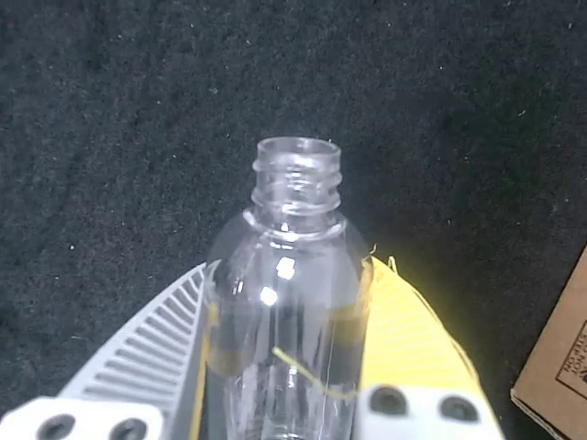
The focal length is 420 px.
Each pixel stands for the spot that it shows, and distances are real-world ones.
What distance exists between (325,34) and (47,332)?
14.0 cm

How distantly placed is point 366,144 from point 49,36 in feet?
0.370

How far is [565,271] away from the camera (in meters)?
0.152

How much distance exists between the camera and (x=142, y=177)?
0.468 feet

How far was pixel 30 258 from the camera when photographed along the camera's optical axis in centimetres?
14.2

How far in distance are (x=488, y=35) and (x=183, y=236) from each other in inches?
5.04

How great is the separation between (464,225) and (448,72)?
2.13 inches

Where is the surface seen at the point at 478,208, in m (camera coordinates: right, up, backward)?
(0.070, 0.002, -0.149)

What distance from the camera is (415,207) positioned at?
14.8 cm

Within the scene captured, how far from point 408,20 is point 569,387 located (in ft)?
0.430

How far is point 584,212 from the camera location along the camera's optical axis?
15.2cm

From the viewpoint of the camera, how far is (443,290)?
0.150 m

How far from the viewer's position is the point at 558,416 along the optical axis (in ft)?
0.425

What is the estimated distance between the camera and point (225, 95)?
0.469 ft

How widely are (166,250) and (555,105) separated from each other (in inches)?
5.80

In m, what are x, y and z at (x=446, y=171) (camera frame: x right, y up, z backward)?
(0.058, 0.015, -0.148)

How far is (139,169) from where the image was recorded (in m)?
0.142

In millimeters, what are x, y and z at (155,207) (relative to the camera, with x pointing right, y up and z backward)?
(-44, 2, -143)
